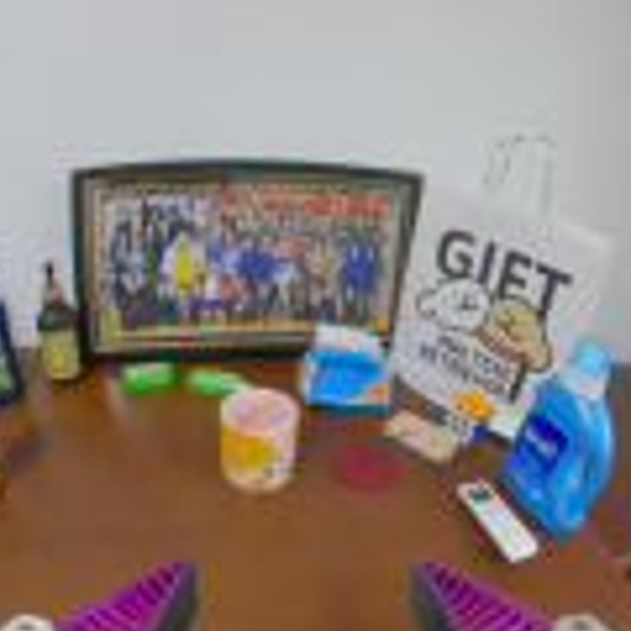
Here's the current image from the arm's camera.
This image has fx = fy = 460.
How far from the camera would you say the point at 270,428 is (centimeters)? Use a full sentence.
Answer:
In camera coordinates, the point at 270,428 has a depth of 59.1 centimeters.
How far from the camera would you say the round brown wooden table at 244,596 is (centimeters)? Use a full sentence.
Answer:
In camera coordinates, the round brown wooden table at 244,596 has a depth of 39.3 centimeters.
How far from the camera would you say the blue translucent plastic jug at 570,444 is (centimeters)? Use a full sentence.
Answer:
In camera coordinates, the blue translucent plastic jug at 570,444 has a depth of 48.5 centimeters.
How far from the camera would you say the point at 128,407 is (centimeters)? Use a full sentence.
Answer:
In camera coordinates, the point at 128,407 has a depth of 66.8 centimeters.
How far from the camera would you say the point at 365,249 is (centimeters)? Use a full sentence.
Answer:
In camera coordinates, the point at 365,249 has a depth of 84.7 centimeters.
